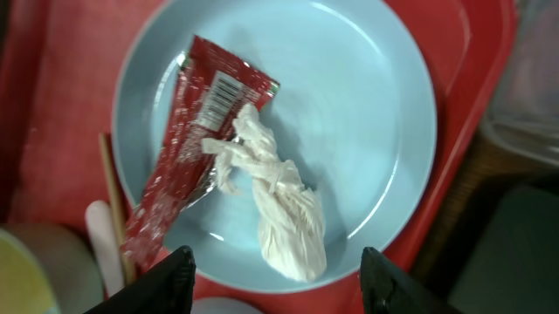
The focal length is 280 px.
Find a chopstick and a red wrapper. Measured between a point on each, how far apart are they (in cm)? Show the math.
Chopstick: pixel (111, 192), depth ≈ 20.0 cm
Red wrapper: pixel (189, 149), depth ≈ 15.8 cm
Offset in the image plane ≈ 7.4 cm
Depth offset = 20.0 − 15.8 = 4.2 cm
Straight-line distance = √(offset in the image plane² + depth offset²) = √(7.4² + 4.2²) = 8.5 cm
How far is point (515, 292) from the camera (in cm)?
15.7
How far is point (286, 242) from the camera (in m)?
0.146
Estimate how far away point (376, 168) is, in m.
0.159
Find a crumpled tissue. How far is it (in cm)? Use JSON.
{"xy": [284, 217], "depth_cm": 14.7}
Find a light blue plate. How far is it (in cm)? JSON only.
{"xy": [350, 104], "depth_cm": 16.2}
